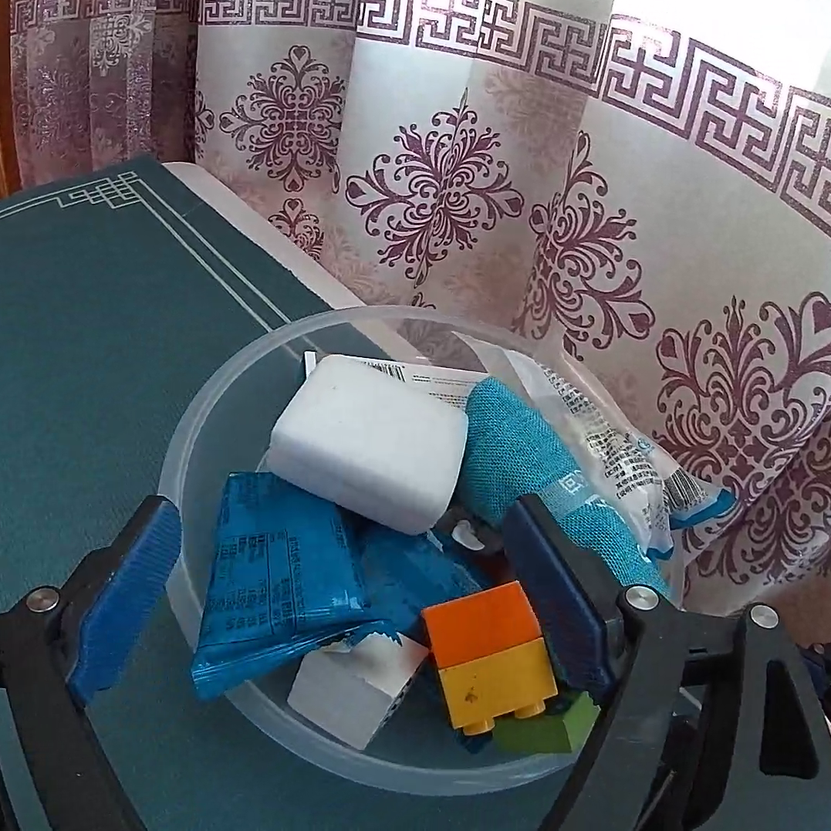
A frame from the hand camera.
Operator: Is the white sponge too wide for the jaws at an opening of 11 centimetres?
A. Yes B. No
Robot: B. No
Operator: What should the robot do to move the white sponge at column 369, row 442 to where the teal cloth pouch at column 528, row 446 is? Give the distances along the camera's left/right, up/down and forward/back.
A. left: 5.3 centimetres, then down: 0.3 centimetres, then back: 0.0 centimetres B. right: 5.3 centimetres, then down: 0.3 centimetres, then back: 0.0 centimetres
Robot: B. right: 5.3 centimetres, then down: 0.3 centimetres, then back: 0.0 centimetres
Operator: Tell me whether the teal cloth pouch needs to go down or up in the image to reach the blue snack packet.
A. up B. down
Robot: B. down
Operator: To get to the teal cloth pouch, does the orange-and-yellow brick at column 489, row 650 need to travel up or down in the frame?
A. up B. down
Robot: A. up
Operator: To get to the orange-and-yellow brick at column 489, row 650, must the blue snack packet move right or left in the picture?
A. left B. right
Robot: B. right
